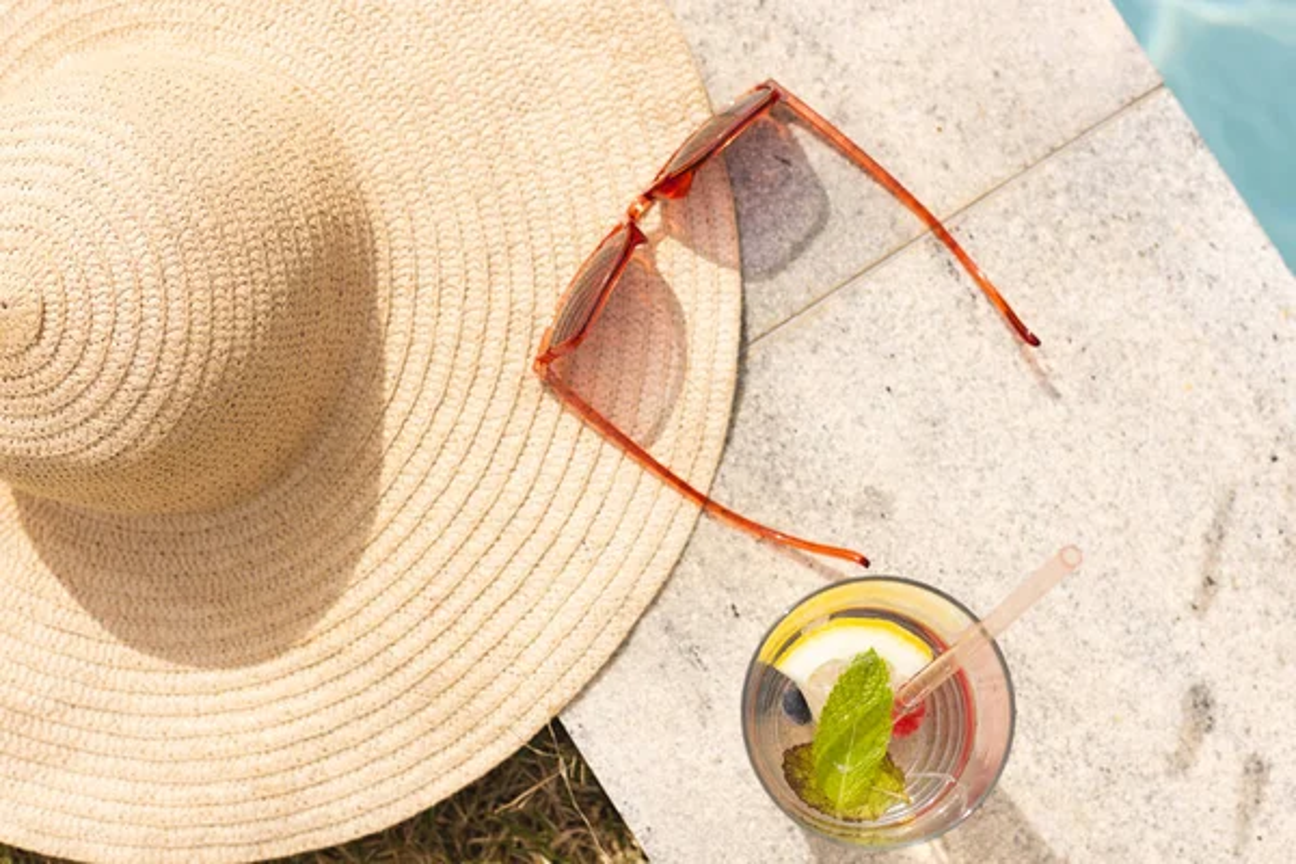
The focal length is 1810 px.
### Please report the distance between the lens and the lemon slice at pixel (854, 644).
628 millimetres.

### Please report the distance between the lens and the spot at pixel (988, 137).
682 millimetres.

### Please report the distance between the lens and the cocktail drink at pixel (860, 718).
597 millimetres.

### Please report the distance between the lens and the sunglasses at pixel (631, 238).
648 millimetres.

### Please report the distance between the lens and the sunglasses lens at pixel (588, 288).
649 millimetres.

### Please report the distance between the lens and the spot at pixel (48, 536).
659 millimetres.

